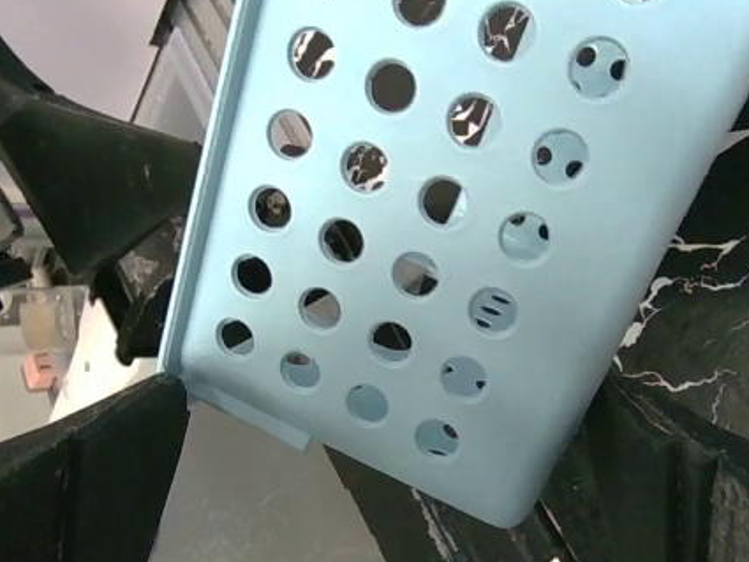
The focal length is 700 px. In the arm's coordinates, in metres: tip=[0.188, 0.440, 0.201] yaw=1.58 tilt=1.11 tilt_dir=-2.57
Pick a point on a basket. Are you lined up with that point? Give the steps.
Basket: pixel (474, 460)
Going straight down, the gripper lands at: (384, 385)
Gap right in the image ≈ 0.024 m
Gap up in the image ≈ -0.012 m
Image right, in the arm's axes = (cos(yaw), sin(yaw)) = (cos(1.58), sin(1.58)) = (-0.009, 1.000)
Image up, in the arm's axes = (-sin(yaw), cos(yaw)) = (-1.000, -0.009)
Move = gap right * image right + gap up * image up = 0.024 * (-0.009, 1.000) + (-0.012) * (-1.000, -0.009) = (0.012, 0.024) m
Target = tip + move = (0.188, 0.440) + (0.012, 0.024) = (0.200, 0.464) m
Length of the move = sqrt(0.012^2 + 0.024^2) = 0.027 m
Lined up (within 0.02 m)? 0.027 >= 0.02, so no
